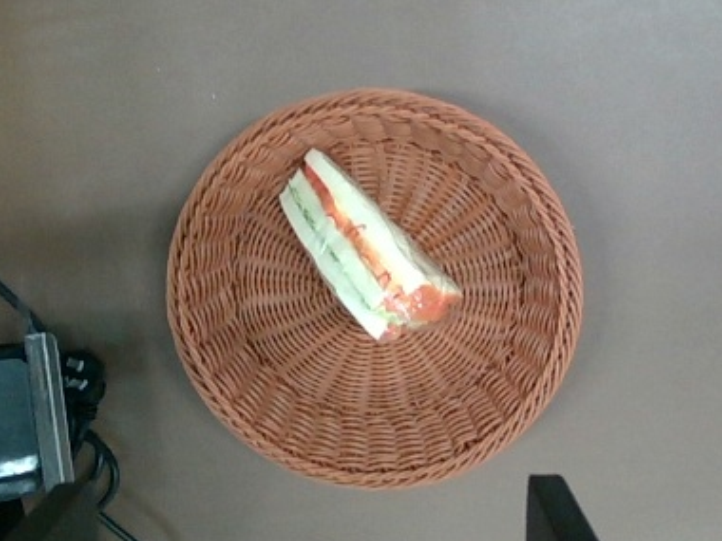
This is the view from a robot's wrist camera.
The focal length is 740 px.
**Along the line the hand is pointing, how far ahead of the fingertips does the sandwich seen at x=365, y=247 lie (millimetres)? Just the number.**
302

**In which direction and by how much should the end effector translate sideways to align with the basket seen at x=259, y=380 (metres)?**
left: 0.106

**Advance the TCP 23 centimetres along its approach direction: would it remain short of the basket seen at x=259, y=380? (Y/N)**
Y.

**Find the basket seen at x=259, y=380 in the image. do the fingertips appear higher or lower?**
Lower.

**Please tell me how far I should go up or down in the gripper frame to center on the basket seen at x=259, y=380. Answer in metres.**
down: 0.124

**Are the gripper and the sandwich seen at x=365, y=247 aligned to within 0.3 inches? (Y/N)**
N.

